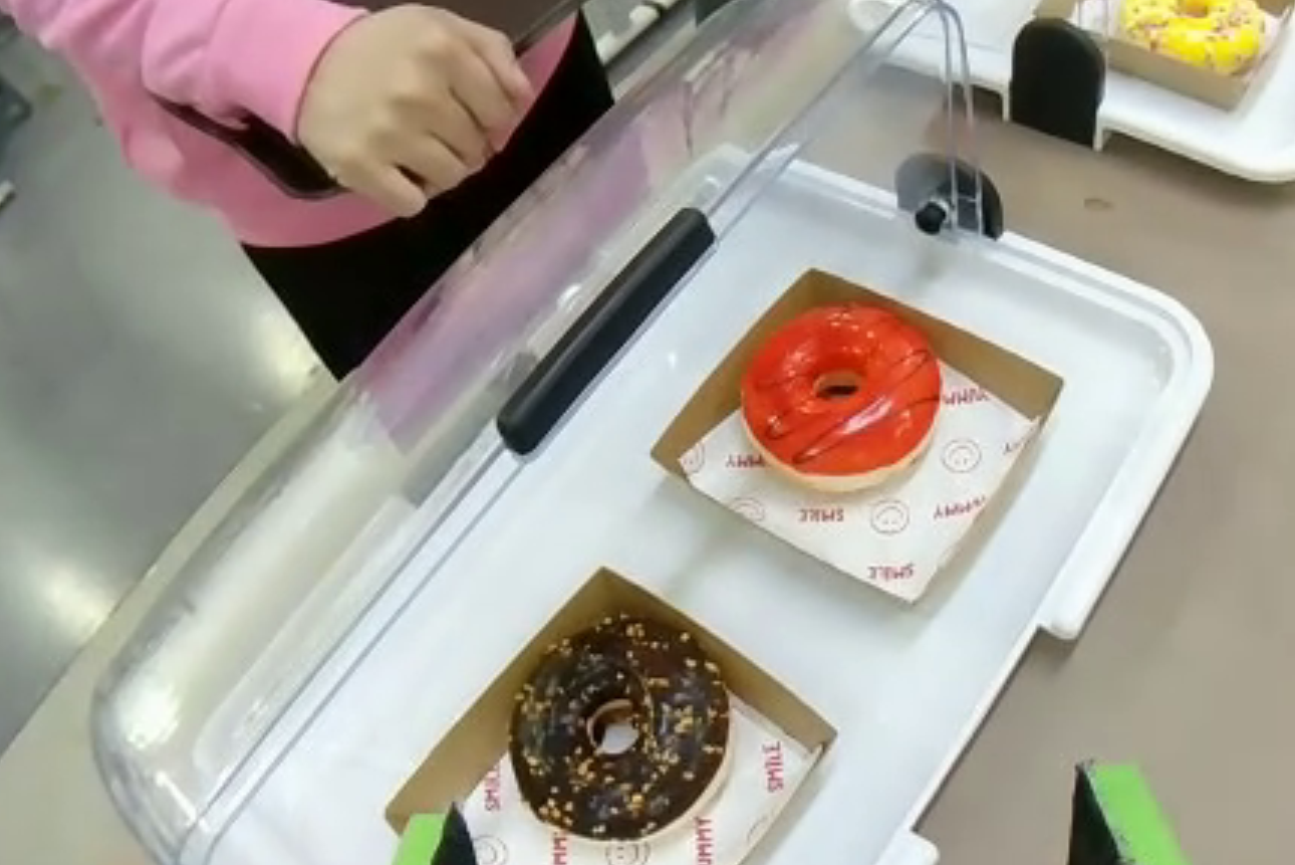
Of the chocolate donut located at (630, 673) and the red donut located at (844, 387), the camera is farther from the red donut.
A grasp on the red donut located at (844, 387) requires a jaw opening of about 8.8 cm.
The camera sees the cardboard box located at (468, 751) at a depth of 44.5 cm.
